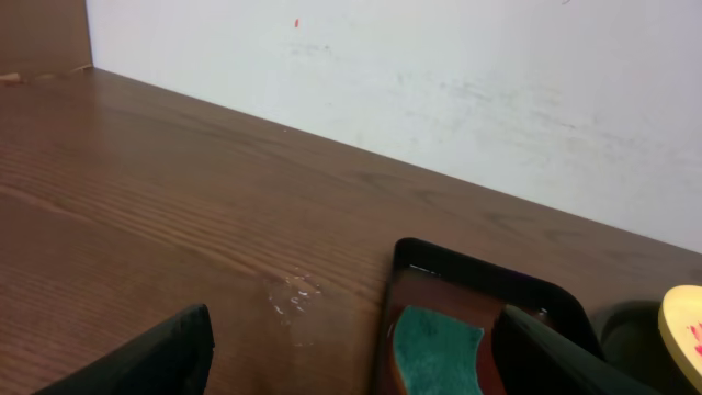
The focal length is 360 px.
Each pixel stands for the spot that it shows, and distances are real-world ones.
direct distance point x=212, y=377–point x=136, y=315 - 78 millimetres
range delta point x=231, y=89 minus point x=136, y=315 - 352 millimetres
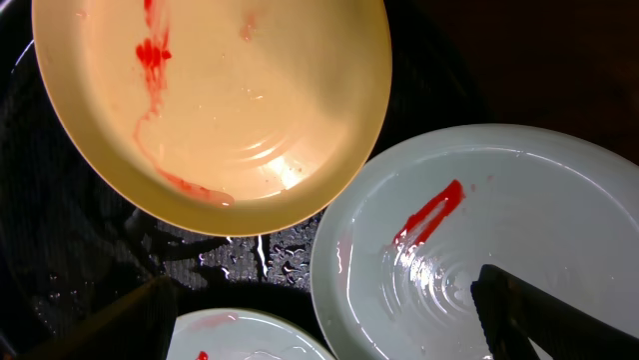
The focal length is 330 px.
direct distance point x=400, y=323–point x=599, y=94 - 174 millimetres
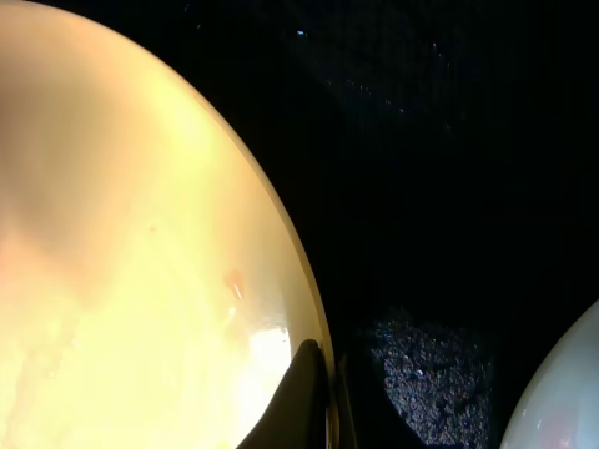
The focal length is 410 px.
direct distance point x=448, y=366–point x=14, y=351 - 130 millimetres
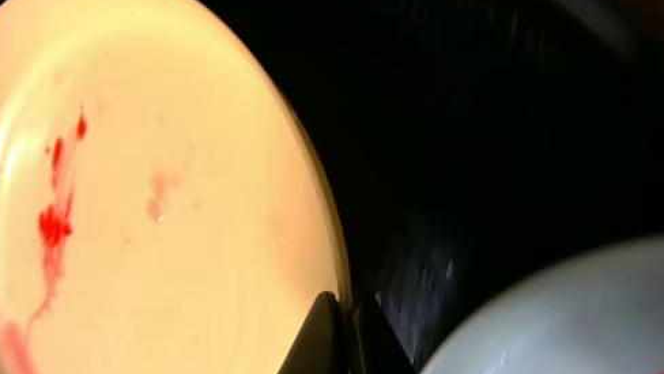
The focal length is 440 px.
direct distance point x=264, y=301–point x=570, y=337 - 84 millimetres
